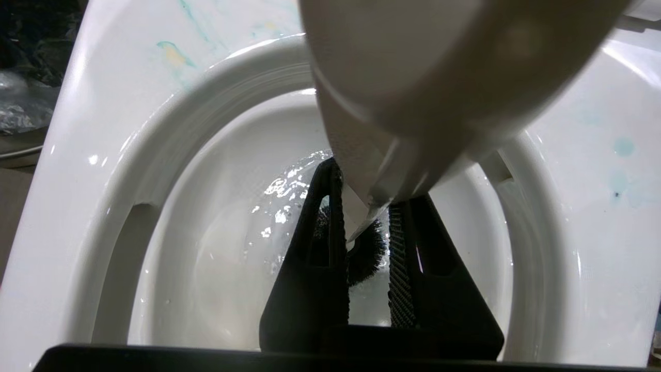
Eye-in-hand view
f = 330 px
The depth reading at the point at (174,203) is 27 centimeters.
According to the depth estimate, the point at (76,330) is 20 centimeters from the camera.
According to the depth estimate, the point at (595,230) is 20 centimeters from the camera.
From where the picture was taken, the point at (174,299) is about 28 centimeters away.
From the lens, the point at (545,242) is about 21 centimeters away.
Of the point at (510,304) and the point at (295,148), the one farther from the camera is the point at (295,148).
